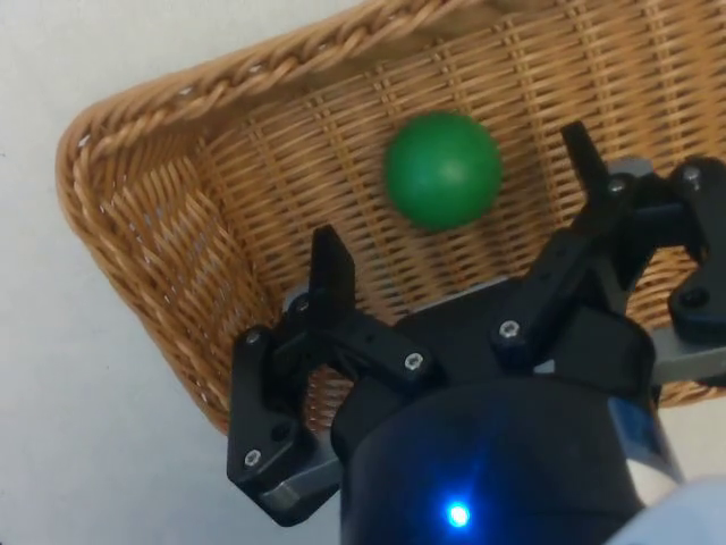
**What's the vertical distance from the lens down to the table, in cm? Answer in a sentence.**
The camera is at 28.0 centimeters.

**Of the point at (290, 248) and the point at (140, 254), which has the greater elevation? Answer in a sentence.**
It's the point at (140, 254).

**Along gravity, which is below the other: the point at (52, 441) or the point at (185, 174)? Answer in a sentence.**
It's the point at (52, 441).

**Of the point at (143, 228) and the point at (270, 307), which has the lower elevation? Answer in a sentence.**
It's the point at (270, 307).

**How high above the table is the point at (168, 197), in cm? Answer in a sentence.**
It's 3.3 centimeters up.

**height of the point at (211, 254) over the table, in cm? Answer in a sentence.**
Its height is 2.8 centimeters.

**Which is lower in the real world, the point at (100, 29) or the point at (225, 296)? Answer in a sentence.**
It's the point at (100, 29).

